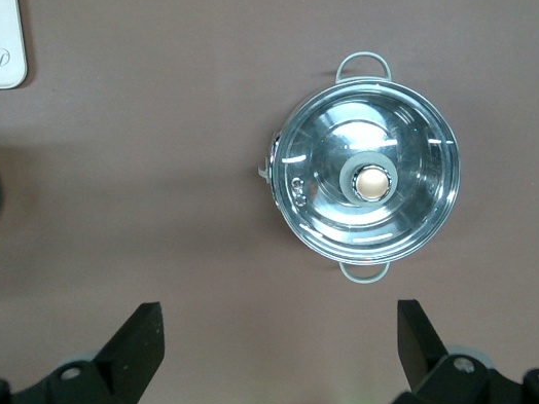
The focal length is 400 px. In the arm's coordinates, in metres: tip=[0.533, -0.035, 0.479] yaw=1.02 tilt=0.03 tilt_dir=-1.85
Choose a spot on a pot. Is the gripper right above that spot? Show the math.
Pot: at (365, 181)
Where the gripper would land: (305, 168)
Gap right in the picture: about 0.073 m
Gap up in the picture: about -0.001 m
Picture right, in the arm's axes = (cos(yaw), sin(yaw)) = (cos(1.02), sin(1.02)) = (0.523, 0.852)
Picture up, in the arm's axes = (-sin(yaw), cos(yaw)) = (-0.852, 0.523)
Move = gap right * picture right + gap up * picture up = 0.073 * (0.523, 0.852) + (-0.001) * (-0.852, 0.523) = (0.039, 0.062) m
Goal = tip + move = (0.533, -0.035) + (0.039, 0.062) = (0.572, 0.027) m
Length of the move = sqrt(0.039^2 + 0.062^2) = 0.073 m
Lined up (within 0.02 m)? 0.073 >= 0.02, so no
